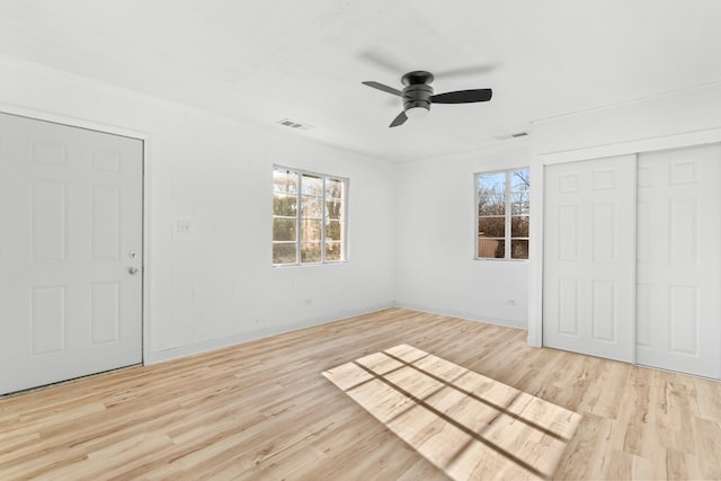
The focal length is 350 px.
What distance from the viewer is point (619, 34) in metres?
2.52

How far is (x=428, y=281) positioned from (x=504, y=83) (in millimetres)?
3701

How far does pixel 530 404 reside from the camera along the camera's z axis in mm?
2803

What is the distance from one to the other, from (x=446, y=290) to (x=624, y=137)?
10.8 feet

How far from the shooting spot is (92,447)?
2219mm

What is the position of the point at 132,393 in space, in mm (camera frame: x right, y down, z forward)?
(-1933, 1298, 2980)

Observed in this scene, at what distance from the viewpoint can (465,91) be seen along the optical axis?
9.83ft

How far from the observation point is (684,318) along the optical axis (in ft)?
11.5

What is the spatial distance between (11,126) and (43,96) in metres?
0.37

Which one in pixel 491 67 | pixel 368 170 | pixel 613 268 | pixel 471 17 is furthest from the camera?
pixel 368 170

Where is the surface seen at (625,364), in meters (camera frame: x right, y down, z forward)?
(2.82, 1.32, 3.74)

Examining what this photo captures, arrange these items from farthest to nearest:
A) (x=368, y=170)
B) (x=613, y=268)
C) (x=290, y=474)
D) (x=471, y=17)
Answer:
(x=368, y=170)
(x=613, y=268)
(x=471, y=17)
(x=290, y=474)

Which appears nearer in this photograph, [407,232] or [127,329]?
[127,329]

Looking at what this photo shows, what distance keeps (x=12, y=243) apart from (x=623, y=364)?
592 centimetres

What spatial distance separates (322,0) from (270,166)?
9.14ft

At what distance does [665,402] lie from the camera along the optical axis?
287cm

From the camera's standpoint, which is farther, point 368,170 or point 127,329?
point 368,170

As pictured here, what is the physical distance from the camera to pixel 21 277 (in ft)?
9.82

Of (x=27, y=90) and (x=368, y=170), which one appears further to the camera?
(x=368, y=170)

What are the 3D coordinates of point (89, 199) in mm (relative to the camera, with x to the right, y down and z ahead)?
(-2567, -384, 3332)

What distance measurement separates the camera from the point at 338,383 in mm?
3211

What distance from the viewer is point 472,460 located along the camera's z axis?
210cm

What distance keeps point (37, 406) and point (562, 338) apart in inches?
203
